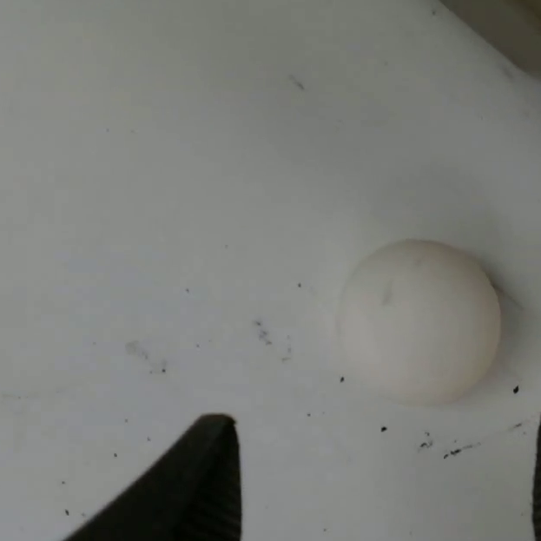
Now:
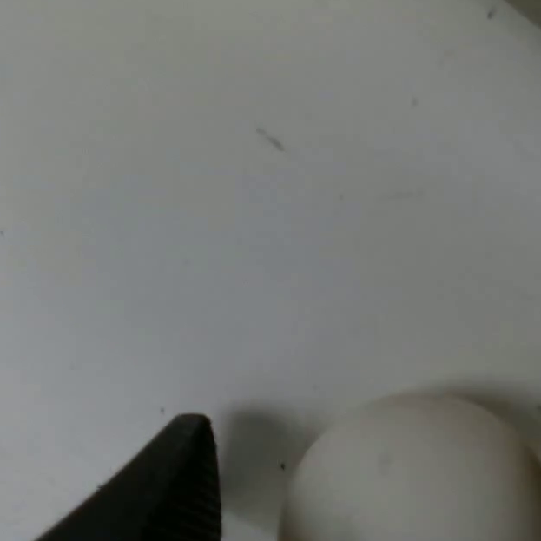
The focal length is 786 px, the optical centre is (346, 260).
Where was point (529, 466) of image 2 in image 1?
on the gripper
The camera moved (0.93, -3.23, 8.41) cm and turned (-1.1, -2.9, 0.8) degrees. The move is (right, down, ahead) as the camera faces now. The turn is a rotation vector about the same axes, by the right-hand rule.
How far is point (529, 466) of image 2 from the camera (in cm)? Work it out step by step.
Match in image 1: it moves with the camera, so can't triangulate
Depth by eye ~ 9.9 cm
